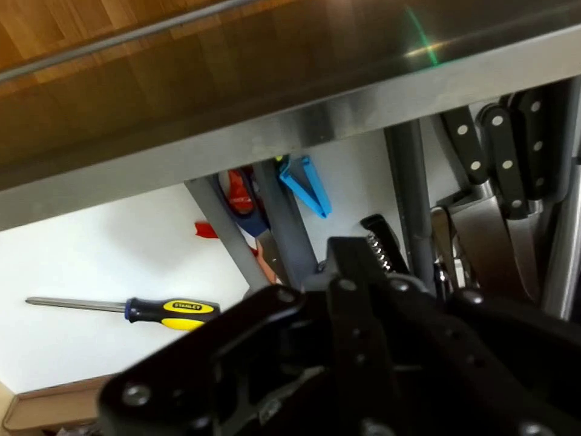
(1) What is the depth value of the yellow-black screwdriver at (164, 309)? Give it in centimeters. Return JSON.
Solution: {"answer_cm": 44.1}
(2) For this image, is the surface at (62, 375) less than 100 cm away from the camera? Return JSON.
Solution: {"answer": true}
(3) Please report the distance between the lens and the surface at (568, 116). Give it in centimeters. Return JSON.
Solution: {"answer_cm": 32.2}
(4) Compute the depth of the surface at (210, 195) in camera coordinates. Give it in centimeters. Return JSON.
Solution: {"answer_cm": 35.5}
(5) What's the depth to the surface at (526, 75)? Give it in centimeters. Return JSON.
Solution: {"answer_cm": 17.3}
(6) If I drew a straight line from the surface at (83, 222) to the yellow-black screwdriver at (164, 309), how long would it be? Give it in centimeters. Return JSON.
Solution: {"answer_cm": 11.8}
